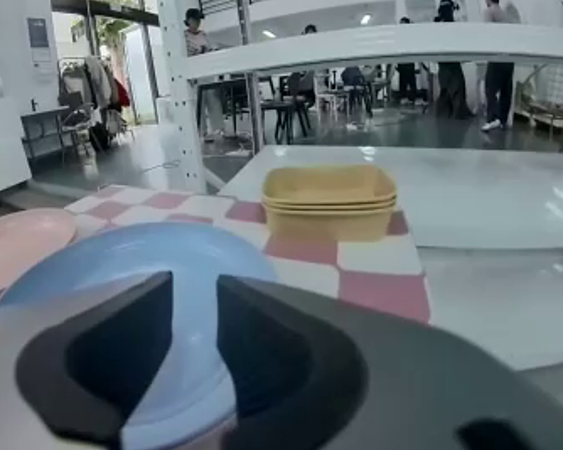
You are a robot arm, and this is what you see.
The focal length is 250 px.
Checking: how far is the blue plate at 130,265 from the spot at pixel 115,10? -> 5.56 metres
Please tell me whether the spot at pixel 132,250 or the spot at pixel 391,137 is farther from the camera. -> Looks like the spot at pixel 391,137.
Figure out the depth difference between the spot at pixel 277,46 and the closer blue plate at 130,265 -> About 0.14 metres.
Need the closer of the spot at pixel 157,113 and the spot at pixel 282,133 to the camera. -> the spot at pixel 282,133
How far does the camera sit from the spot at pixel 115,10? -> Depth: 2.95 metres.
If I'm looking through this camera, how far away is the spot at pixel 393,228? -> Somewhere near 0.35 metres.
